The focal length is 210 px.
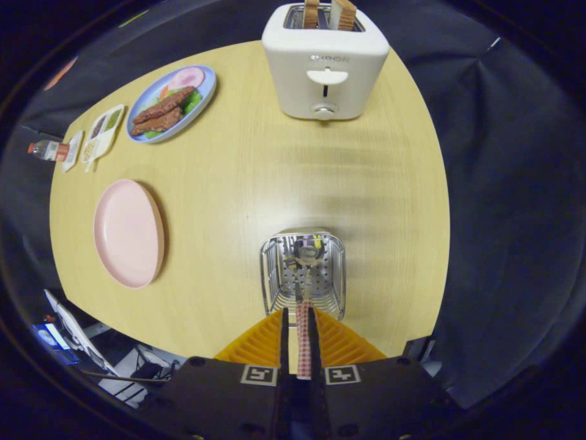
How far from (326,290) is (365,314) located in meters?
0.087

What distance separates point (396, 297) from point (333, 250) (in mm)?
140

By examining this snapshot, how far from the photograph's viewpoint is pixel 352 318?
0.267 m

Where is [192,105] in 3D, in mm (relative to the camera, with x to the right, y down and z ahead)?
(-181, -232, 278)

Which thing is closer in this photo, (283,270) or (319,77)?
(319,77)

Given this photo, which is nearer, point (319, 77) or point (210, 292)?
point (319, 77)

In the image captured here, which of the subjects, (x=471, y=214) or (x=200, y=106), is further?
(x=471, y=214)

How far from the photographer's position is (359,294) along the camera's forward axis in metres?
0.266

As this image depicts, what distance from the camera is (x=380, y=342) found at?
26.2cm

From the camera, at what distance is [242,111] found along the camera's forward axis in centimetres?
28.6

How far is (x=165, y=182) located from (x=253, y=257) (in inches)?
8.18

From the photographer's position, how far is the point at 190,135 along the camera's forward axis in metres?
0.292

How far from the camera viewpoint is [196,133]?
29.1 centimetres

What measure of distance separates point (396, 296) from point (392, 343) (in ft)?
0.371

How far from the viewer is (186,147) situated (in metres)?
0.292

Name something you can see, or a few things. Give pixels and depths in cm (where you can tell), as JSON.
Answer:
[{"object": "wooden table", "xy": [286, 174], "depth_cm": 28.0}, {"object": "small divided dish", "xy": [102, 132]}, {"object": "bottle", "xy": [49, 150]}, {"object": "white toaster", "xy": [324, 65]}, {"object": "pink plate", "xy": [127, 234]}, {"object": "wire cutlery holder", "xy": [274, 277]}]

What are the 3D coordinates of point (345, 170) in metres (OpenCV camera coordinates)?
(0.073, -0.080, 0.273)

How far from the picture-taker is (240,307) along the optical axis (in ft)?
0.942
